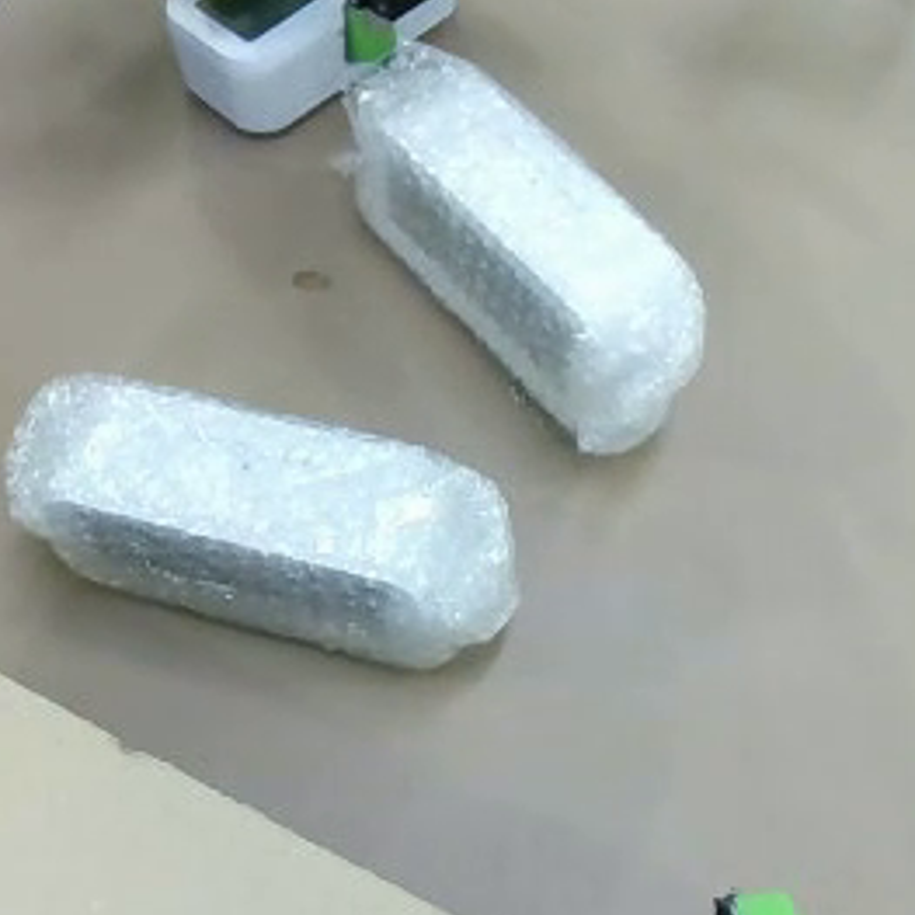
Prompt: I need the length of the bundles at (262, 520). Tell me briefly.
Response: Based on the photo, the length of the bundles at (262, 520) is estimated at 0.177 m.

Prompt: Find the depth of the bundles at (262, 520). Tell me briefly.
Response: The estimated depth of the bundles at (262, 520) from the camera is 0.401 m.

